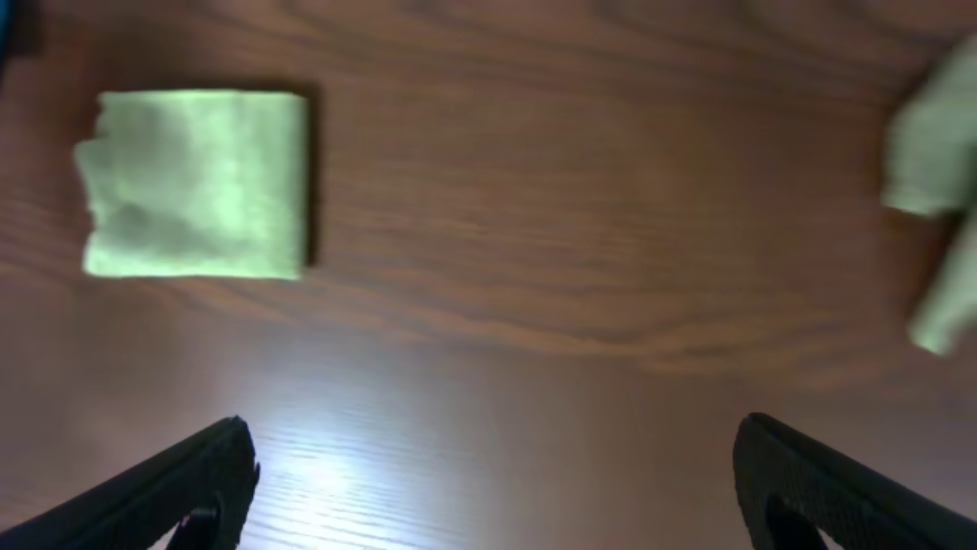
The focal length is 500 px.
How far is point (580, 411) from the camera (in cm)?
35.7
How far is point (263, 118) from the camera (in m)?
0.35
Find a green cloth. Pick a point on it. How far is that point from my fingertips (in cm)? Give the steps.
Where the fingertips would meet: at (482, 454), depth: about 9.5 cm
Green cloth: at (191, 162), depth: about 36.8 cm
Forward = object depth - fingertip depth = 36.8 - 9.5 = 27.3 cm
Right of the fingertips: about -21.9 cm
Down from the fingertips: about -11.7 cm
Straight-line distance = sqrt(forward^2 + right^2 + down^2) = sqrt(27.3^2 + (-21.9)^2 + (-11.7)^2) = 36.9 cm
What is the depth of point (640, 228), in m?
0.35
